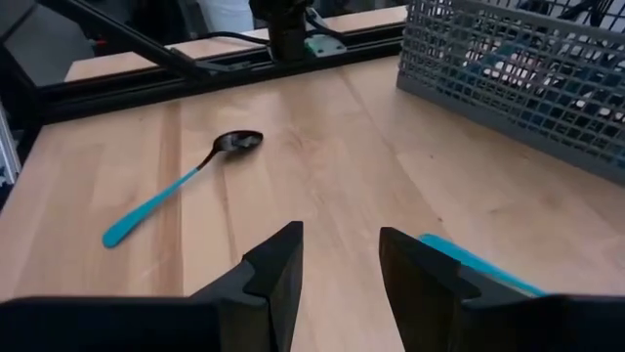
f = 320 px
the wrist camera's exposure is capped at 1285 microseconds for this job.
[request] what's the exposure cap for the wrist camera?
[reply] 1285 microseconds
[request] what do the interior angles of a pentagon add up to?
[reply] they add up to 540 degrees.
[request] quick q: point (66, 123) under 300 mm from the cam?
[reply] No
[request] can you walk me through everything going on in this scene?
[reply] a black gripper is reaching over a light wooden table, with a spoon that has a black bowl and a teal handle lying on the left. another teal handle shows on the right, partly hidden behind the gripper. further back there's a grey mesh basket and a black metal rail.
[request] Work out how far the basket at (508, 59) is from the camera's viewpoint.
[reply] Depth: 323 mm.
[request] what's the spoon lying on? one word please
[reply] table
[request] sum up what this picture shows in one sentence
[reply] it's a gripper's view of a wooden tabletop with a teal-handled spoon, another teal handle and a grey plastic basket.
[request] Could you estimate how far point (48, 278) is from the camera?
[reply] 274 mm.
